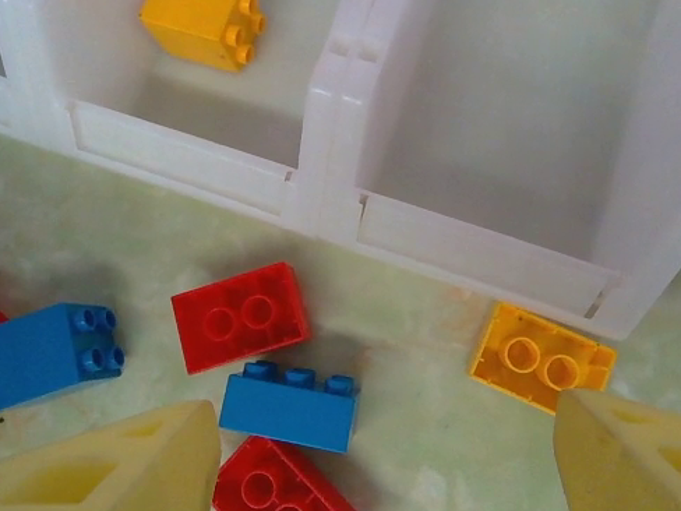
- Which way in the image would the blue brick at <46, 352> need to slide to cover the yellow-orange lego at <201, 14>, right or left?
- right
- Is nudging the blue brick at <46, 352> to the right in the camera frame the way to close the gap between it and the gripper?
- yes
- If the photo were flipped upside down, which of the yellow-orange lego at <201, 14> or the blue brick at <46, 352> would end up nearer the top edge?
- the blue brick
